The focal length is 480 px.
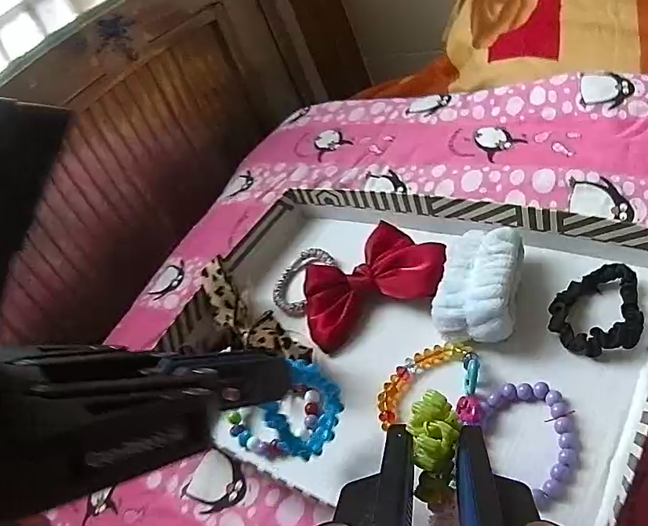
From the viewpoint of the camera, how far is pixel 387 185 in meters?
0.438

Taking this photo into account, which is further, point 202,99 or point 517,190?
point 202,99

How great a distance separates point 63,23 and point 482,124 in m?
0.511

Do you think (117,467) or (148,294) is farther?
(148,294)

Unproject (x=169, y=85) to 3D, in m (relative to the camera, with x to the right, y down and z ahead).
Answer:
(-0.224, -0.247, 0.623)

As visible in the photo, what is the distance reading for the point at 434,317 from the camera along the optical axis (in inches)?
11.30

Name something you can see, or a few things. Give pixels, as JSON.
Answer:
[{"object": "multicoloured woven bracelet", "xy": [432, 433]}]

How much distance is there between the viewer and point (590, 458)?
0.669 ft

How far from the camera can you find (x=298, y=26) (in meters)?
0.748

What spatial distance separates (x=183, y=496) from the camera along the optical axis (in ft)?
0.961

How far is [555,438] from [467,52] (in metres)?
0.466

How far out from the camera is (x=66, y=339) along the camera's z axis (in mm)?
553

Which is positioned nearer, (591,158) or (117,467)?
(117,467)

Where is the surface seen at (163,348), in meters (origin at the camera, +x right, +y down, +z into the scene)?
(-0.128, 0.063, 0.362)

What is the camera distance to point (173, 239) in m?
0.685

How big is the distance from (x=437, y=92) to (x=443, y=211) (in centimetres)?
31.0

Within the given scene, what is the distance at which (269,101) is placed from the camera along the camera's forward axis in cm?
77.2

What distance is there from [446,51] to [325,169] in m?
0.252
